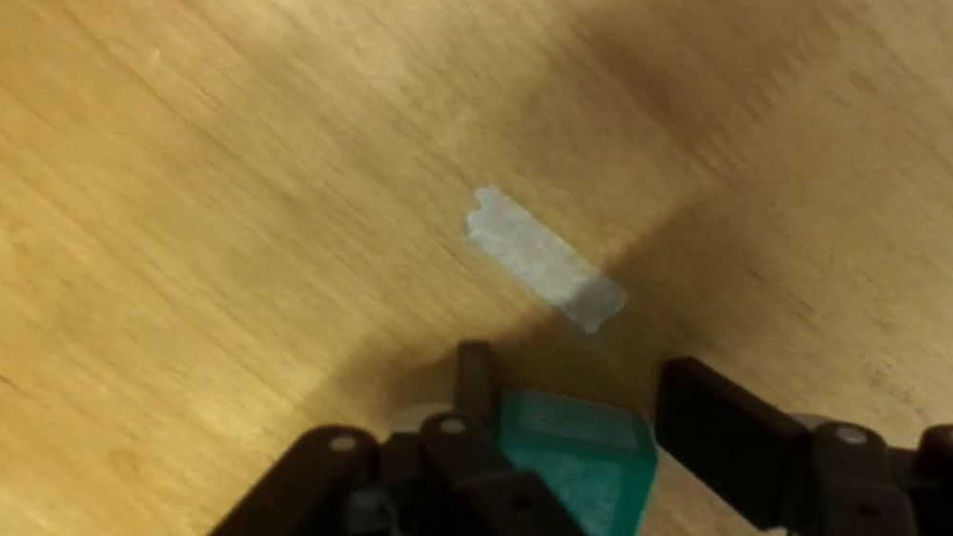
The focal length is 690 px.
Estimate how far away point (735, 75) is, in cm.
13.9
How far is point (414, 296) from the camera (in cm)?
16.2
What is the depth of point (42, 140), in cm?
15.9
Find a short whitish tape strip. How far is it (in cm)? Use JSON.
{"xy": [505, 231], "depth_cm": 15.4}
